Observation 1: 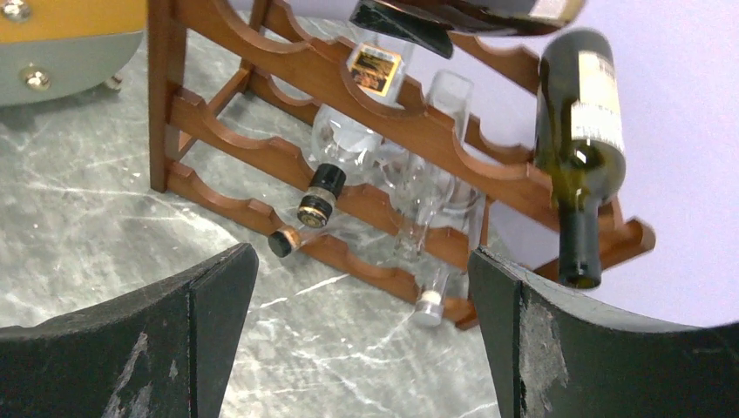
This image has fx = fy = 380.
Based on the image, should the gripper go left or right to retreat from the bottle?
left

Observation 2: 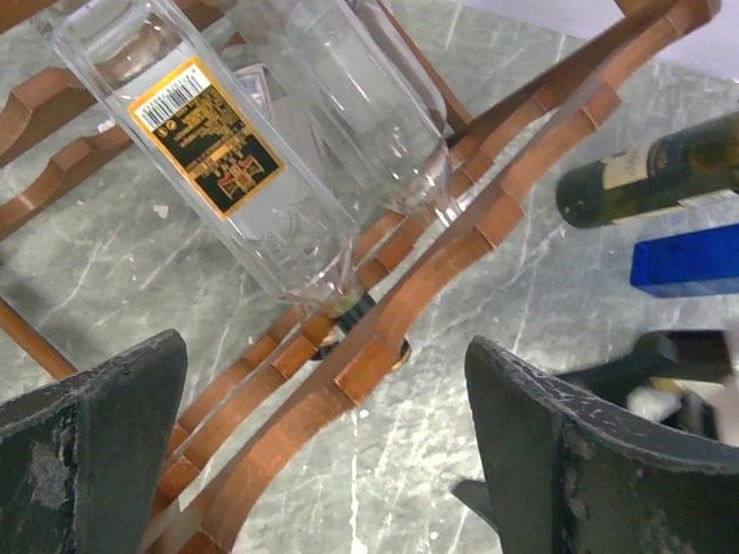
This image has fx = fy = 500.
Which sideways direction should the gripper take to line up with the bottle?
right

